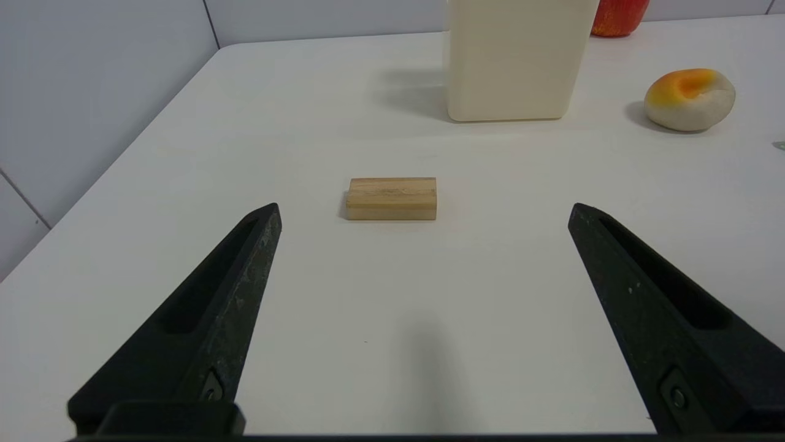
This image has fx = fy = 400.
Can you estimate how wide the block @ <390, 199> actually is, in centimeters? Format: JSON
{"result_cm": 3.1}
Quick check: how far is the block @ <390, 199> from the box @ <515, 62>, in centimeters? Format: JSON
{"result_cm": 16.4}
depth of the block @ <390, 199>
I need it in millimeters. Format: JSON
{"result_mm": 272}
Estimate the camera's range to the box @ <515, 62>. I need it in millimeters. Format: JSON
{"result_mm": 326}
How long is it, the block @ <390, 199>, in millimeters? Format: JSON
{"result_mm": 64}
